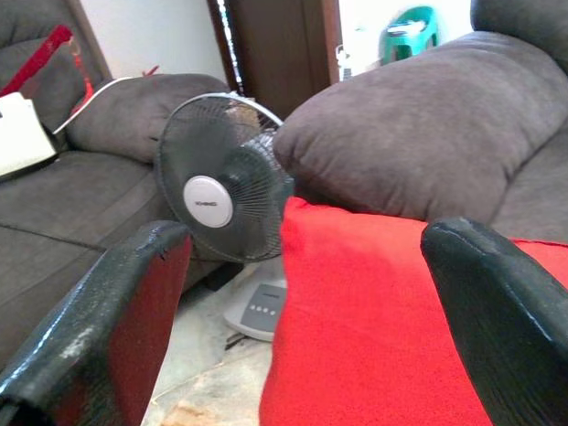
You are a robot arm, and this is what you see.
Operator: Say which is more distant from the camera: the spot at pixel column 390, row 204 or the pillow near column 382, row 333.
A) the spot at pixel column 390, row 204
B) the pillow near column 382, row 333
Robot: A
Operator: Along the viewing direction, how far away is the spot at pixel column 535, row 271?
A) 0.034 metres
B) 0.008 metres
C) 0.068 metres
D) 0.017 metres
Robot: C
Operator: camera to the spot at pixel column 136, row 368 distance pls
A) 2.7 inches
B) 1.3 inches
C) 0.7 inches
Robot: A
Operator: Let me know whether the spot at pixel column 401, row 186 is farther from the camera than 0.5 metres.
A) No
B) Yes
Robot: A
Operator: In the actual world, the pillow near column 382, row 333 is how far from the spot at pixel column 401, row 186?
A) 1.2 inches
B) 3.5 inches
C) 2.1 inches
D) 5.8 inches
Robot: D
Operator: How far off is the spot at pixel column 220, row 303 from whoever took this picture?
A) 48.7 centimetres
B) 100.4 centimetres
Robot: B
